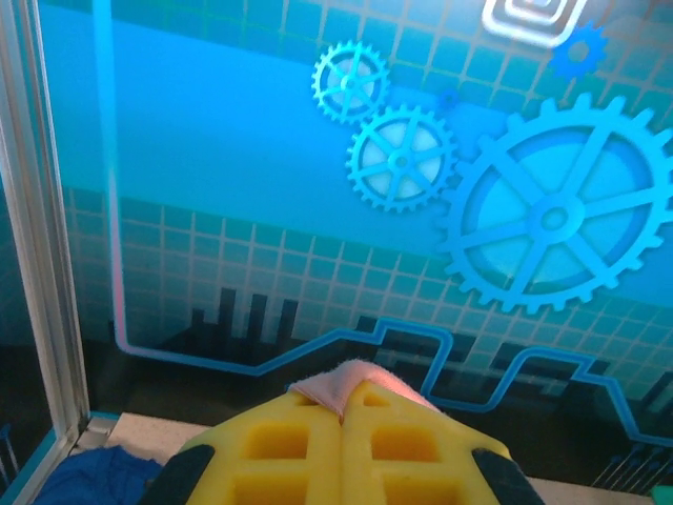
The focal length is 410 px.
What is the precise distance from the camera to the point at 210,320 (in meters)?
0.581

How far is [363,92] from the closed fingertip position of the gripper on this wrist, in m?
0.390

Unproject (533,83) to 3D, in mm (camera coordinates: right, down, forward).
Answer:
(204, -174, 419)

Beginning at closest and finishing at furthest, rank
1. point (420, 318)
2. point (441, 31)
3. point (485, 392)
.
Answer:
point (441, 31) → point (420, 318) → point (485, 392)

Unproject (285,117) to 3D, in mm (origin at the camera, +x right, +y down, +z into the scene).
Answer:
(-55, -145, 441)

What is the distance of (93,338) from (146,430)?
0.182 metres

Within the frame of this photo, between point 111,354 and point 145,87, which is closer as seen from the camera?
point 145,87

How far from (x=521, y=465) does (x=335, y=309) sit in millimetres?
479

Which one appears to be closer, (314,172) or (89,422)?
(314,172)

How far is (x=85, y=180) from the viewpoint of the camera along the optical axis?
47.8cm

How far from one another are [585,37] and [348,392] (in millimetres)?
462

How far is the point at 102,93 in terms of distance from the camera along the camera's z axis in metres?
0.428

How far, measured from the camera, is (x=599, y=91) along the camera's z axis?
0.420 metres

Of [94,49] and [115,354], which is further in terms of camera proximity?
[115,354]

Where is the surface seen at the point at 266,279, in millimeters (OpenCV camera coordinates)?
(-93, 36, 546)

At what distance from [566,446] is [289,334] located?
20.79 inches

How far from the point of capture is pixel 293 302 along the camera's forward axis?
564 mm

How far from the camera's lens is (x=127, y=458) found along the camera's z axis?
591 millimetres

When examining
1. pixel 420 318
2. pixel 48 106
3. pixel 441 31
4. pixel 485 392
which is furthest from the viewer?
pixel 485 392

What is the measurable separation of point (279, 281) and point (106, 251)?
8.90 inches

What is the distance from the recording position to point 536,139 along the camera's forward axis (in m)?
0.448

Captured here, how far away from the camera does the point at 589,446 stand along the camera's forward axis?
2.305ft

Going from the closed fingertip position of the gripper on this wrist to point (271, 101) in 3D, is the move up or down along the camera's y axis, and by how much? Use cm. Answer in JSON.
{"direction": "up", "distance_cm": 19.3}

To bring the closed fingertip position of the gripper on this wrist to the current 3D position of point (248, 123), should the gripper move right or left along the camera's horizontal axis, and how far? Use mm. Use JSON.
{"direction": "left", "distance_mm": 97}

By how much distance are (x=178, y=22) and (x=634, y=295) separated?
64.3 centimetres

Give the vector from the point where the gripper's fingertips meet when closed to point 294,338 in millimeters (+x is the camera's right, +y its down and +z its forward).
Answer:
(-61, 91, 502)

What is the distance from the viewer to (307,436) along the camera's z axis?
0.069 meters
